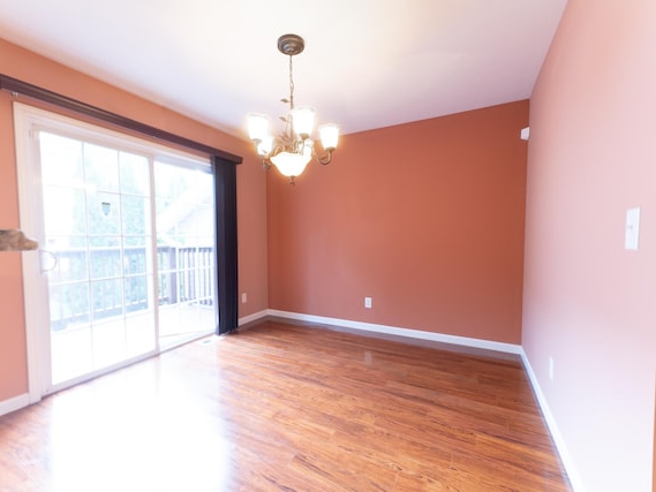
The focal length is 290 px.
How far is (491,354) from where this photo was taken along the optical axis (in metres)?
2.95

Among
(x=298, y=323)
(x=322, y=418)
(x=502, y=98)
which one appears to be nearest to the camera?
(x=322, y=418)

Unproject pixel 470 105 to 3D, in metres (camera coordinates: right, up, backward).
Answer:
(1.40, 1.38, -2.92)

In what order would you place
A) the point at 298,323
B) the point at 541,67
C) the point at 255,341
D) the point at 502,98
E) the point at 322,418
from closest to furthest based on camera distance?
the point at 322,418, the point at 541,67, the point at 502,98, the point at 255,341, the point at 298,323

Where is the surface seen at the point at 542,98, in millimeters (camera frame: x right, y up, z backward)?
(1612, 1111, -2253)

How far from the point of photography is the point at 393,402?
6.90 ft

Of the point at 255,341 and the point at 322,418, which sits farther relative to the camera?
the point at 255,341

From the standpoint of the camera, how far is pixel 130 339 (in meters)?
2.68

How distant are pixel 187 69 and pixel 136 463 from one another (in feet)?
8.62

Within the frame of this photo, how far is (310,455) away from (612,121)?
202 centimetres

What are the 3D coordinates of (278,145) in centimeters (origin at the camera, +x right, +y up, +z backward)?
(-34, 69, -200)

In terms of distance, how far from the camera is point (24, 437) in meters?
1.66

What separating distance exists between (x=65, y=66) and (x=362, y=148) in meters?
2.80

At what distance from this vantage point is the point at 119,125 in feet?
7.86

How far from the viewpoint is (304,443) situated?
168 cm

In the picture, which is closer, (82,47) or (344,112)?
(82,47)

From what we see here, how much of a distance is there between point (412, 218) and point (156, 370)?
2979 mm

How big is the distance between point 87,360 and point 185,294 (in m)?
1.09

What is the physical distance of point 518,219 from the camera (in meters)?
2.89

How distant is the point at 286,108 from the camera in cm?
296

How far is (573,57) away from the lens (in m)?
1.55

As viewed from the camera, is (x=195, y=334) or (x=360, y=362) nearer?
(x=360, y=362)

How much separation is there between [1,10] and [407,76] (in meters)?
2.63
